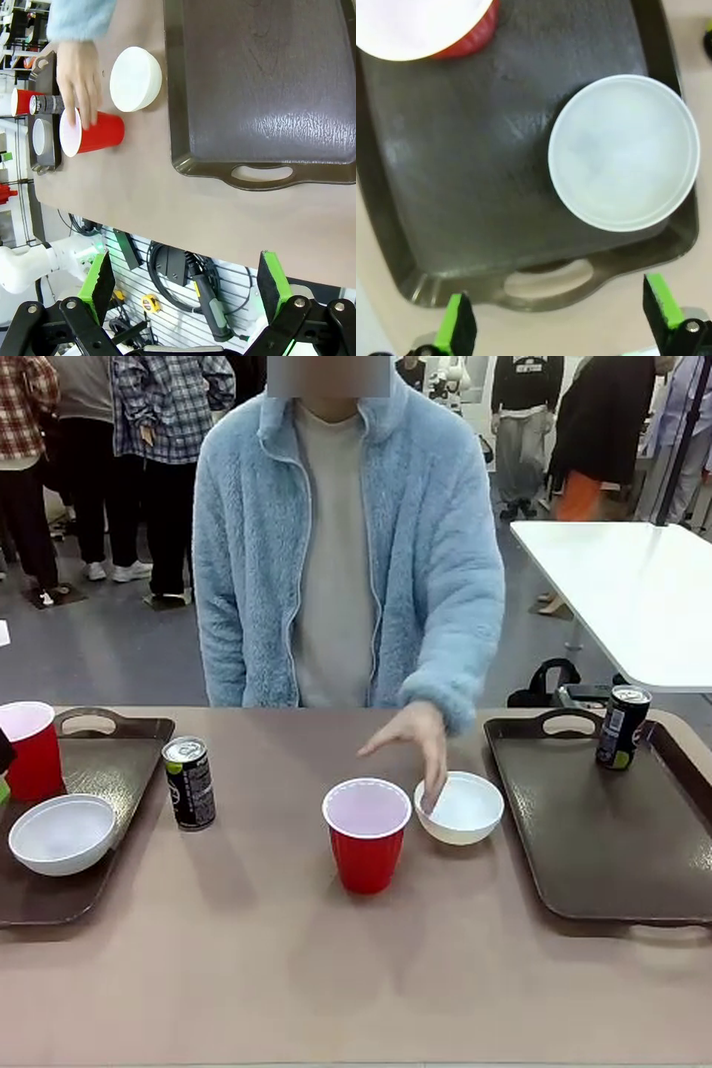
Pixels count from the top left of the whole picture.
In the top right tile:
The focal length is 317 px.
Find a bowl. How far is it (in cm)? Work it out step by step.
Location: (624, 152)
Edge pixels: (624, 74), (624, 232)
Size in pixels = 232 - 74 = 158 px
Physical size ~ 11.5 cm
Depth = focal length * physical size / size in pixels = 317 * 11.5 / 158 = 23.1 cm
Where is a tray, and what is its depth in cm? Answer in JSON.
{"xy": [468, 171], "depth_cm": 26.4}
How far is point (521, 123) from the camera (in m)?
0.26
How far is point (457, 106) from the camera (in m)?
0.25
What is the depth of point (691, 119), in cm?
20.9
